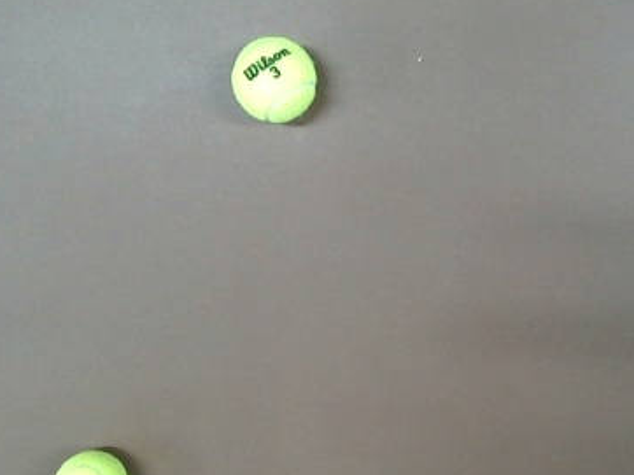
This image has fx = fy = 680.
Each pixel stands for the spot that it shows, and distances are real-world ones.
The estimated distance from the spot at pixel (335, 127) to the spot at pixel (114, 132) is 0.197 m.
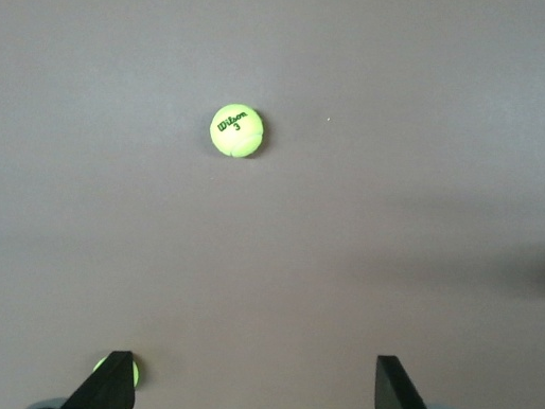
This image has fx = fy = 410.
The estimated distance from the spot at pixel (161, 0) to the spot at pixel (246, 353) is 0.520 m.
